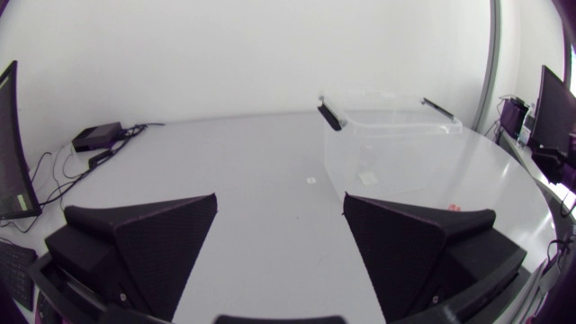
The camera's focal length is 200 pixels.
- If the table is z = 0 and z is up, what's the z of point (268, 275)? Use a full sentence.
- Relative to the table, the height of point (268, 275) is 0.000 m.
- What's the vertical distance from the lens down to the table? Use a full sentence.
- The lens's height over the table is 0.293 m.
